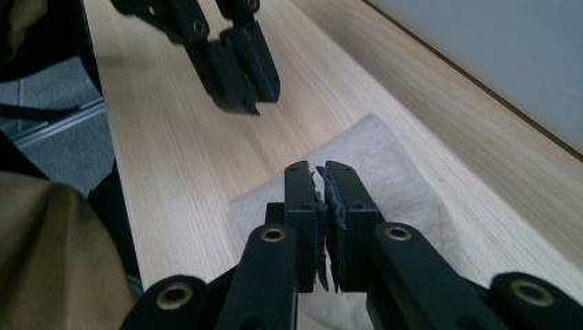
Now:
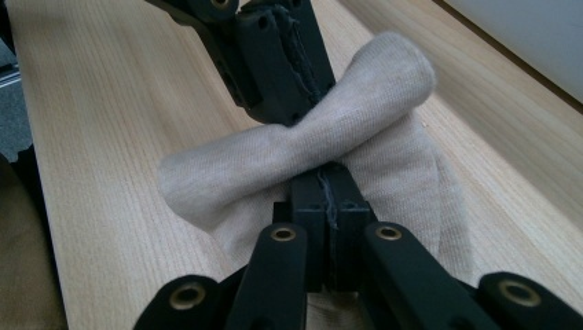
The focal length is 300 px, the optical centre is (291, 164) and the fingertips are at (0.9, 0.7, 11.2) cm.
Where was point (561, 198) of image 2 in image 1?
[568, 246]
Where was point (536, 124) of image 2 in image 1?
[545, 177]
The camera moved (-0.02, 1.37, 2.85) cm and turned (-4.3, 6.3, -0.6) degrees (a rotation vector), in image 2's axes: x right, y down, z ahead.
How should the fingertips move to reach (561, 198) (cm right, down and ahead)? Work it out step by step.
Same point in image 1: (568, 246)
Lens distortion: small
Without the rotation = (568, 246) rotated by (4.3, -6.3, 0.6) degrees = (508, 219)
Parallax in x = 508 − 561 = -53 px
Pixels from centre = 508 − 291 = 217 px
Depth = (focal length × move right − pixels from centre × move ahead) ÷ parallax = (300 × (-0.02) − 217 × 2.85) ÷ (-53) = (-6 − 618.45) ÷ (-53) = -624.45 ÷ (-53) = 11.8 cm
Right of the camera ≈ 10.8 cm
Down from the camera ≈ 1.3 cm
From the fingertips = (right, down, depth) − fingertips = (10.8, 1.3, 11.8) − (0.9, 0.7, 11.2) = (9.9, 0.6, 0.6) cm
Between the fingers? no
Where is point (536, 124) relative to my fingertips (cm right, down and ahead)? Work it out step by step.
Same point in image 1: (545, 177)
Lens distortion: small
Without the rotation = (545, 177) rotated by (4.3, -6.3, 0.6) degrees = (493, 157)
Parallax in x = 493 − 536 = -43 px
Pixels from centre = 493 − 291 = 202 px
Depth = (focal length × move right − pixels from centre × move ahead) ÷ parallax = (300 × (-0.02) − 202 × 2.85) ÷ (-43) = (-6 − 575.7) ÷ (-43) = -581.7 ÷ (-43) = 13.5 cm
Right of the camera ≈ 11.2 cm
Down from the camera ≈ -1.8 cm
From the fingertips = (right, down, depth) − fingertips = (11.2, -1.8, 13.5) − (0.9, 0.7, 11.2) = (10.3, -2.5, 2.3) cm
Between the fingers? no
